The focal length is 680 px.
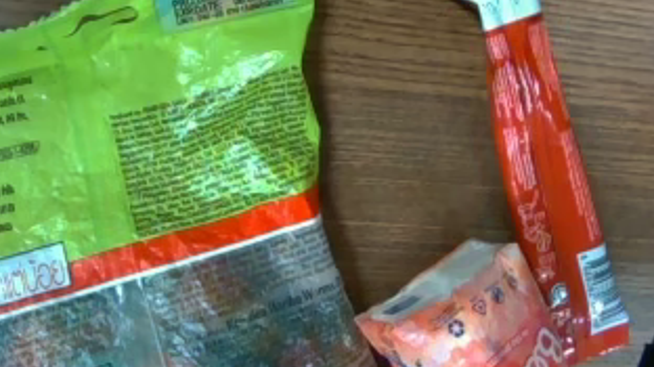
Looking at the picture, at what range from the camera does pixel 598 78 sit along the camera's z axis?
0.804ft

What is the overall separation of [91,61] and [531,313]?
14.5 cm

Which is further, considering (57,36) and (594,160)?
(594,160)

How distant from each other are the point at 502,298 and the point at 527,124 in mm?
61

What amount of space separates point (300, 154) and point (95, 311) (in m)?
0.072

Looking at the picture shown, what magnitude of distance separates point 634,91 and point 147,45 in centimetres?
17.3

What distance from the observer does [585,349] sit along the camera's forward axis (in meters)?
0.247

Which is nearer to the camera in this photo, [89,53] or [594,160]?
[89,53]

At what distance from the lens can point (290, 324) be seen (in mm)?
199

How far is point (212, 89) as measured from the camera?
0.194m

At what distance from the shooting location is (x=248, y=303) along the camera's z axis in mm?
195

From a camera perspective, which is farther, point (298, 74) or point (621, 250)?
point (621, 250)

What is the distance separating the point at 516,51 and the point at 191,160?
0.111 meters

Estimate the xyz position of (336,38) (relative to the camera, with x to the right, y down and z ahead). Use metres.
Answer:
(0.003, -0.048, 0.225)

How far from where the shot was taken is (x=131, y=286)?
188 mm

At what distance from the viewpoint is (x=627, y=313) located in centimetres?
25.3

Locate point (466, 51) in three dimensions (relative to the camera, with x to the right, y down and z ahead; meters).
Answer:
(0.048, -0.046, 0.234)

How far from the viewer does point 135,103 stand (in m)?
0.191

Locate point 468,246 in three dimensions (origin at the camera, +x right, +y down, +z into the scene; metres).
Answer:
(0.045, 0.020, 0.220)

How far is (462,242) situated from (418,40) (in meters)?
0.071

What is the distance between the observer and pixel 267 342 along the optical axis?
0.648 ft

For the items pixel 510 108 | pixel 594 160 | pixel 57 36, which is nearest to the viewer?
pixel 57 36

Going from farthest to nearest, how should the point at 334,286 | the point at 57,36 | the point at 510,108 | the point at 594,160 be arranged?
1. the point at 594,160
2. the point at 510,108
3. the point at 334,286
4. the point at 57,36
